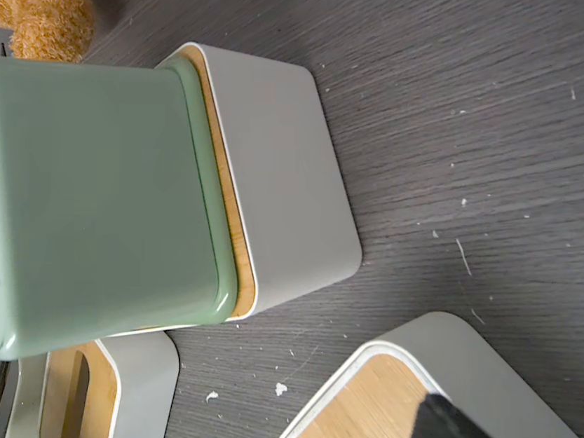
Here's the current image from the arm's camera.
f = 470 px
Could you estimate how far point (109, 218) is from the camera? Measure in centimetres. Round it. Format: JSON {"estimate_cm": 18}
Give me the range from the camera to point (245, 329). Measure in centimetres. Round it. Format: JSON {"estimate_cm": 37}
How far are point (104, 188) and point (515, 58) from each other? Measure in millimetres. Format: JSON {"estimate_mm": 194}
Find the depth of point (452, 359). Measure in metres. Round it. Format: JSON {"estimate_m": 0.23}
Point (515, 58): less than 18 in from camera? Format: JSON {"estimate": true}
